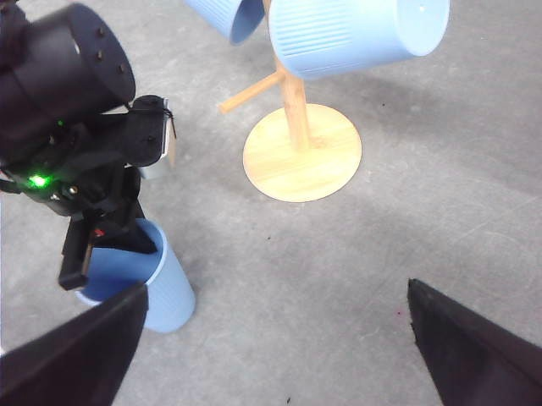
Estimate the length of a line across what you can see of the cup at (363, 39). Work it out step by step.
Actual span ≈ 12.1 cm
Opposite edges: (271, 39), (441, 39)
Apparent span = 441 - 271 = 170 px
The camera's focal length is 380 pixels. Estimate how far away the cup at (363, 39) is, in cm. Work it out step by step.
Depth = focal length · actual span / apparent span = 380 · 12.1 / 170 = 27.0 cm
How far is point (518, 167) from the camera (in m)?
0.441
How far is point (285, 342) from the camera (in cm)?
38.0
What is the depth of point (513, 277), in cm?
38.0
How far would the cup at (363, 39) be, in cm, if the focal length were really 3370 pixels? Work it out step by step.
Depth = focal length · actual span / apparent span = 3370 · 12.1 / 170 = 239.9 cm
